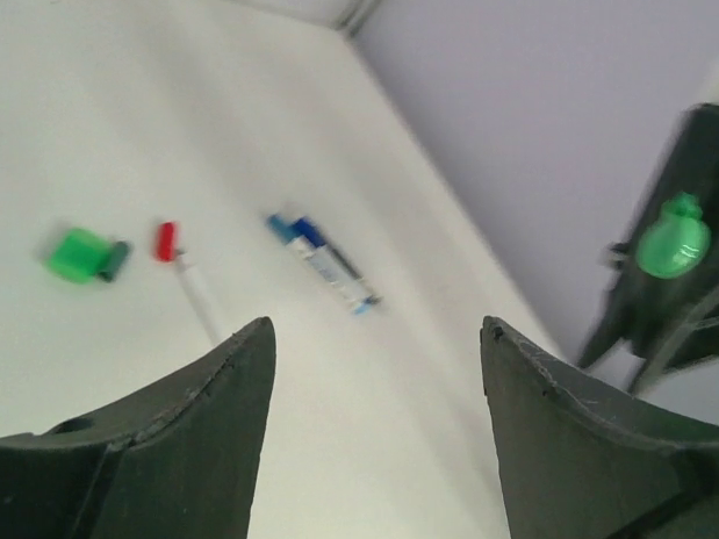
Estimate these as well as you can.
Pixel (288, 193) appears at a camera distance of fifty-one centimetres.
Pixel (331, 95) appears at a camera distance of sixty-seven centimetres.
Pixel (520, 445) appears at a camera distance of ten centimetres.
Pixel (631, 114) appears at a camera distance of sixty-two centimetres.
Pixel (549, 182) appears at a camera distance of seventy centimetres.
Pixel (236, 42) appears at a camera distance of fifty-nine centimetres.
